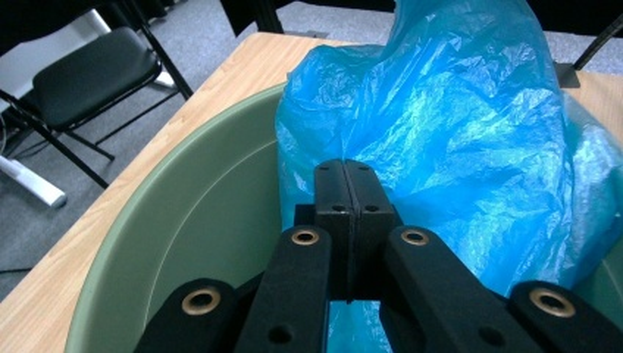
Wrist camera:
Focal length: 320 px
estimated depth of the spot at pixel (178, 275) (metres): 0.170
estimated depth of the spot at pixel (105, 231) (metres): 0.403
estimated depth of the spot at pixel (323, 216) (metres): 0.079
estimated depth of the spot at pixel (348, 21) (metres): 1.564
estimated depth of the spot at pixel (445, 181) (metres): 0.107
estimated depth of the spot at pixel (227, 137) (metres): 0.175
